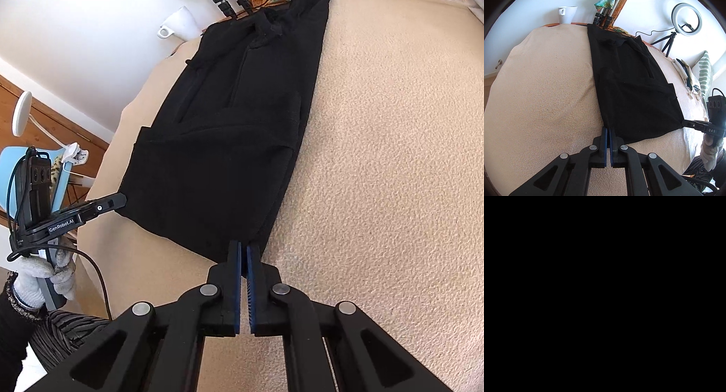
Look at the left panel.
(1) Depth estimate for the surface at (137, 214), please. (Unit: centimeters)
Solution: 22.4 cm
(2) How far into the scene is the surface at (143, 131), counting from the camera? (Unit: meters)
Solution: 0.273 m
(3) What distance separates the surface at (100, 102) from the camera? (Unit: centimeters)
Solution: 103.1 cm
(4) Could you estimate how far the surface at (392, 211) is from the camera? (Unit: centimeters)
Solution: 9.9 cm
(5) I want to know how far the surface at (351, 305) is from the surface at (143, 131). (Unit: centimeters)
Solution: 30.4 cm
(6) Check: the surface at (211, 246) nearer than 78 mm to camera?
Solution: no
